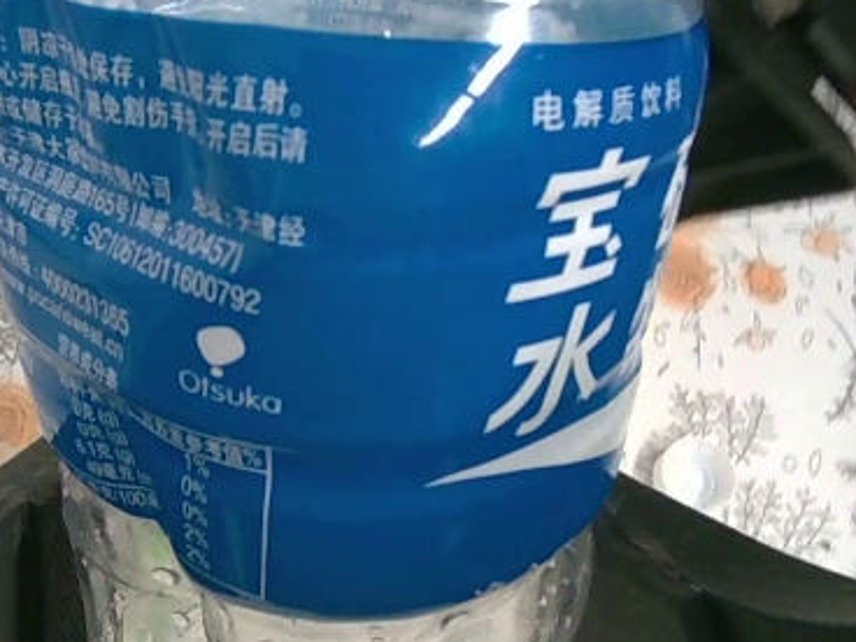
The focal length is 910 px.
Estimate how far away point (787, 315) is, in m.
0.409
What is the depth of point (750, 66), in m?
0.212
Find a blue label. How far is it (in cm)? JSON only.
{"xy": [331, 277], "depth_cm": 6.0}
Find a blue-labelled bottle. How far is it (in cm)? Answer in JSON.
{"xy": [331, 36], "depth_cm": 5.6}
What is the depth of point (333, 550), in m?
0.070
